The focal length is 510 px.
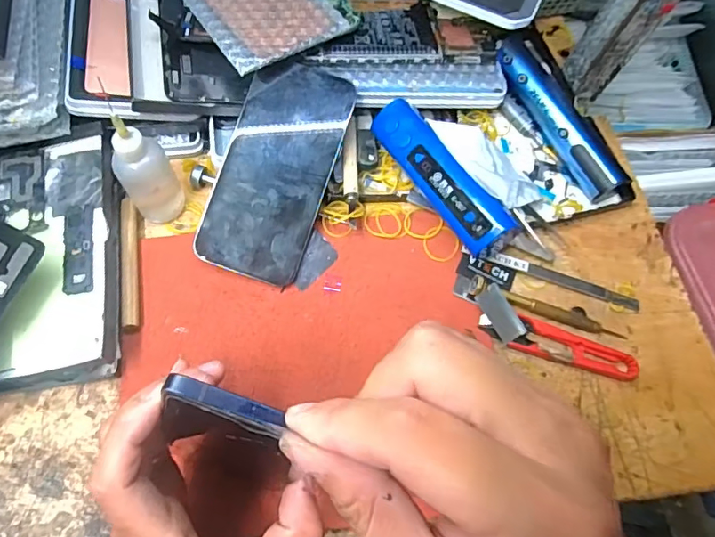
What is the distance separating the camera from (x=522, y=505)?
5.50 inches

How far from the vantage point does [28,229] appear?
332mm

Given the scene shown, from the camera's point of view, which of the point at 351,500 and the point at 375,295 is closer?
the point at 351,500

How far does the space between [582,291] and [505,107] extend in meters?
0.16

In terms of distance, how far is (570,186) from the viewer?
0.42 meters

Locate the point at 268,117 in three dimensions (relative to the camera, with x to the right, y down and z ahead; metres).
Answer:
(-0.067, -0.111, 0.362)

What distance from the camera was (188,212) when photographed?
1.263 feet

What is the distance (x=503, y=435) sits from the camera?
0.16 meters

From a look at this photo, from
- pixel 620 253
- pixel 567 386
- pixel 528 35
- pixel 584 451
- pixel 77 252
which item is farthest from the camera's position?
pixel 528 35

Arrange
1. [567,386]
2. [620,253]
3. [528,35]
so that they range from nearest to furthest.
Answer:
[567,386] < [620,253] < [528,35]

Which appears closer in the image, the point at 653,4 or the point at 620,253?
the point at 653,4

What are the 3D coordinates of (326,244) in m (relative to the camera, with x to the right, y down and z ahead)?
(-0.025, -0.019, 0.382)

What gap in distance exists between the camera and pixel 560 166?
42.6cm

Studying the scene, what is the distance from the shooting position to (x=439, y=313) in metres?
0.37

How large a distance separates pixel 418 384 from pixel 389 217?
243mm

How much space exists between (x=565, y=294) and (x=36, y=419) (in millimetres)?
379

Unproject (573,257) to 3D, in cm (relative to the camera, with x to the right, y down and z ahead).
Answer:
(15.9, -1.0, 40.7)

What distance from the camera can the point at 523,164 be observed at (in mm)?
425

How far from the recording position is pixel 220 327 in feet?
1.16

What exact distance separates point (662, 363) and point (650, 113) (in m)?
0.31

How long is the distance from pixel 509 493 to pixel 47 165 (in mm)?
366

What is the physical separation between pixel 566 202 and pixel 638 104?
0.24 meters
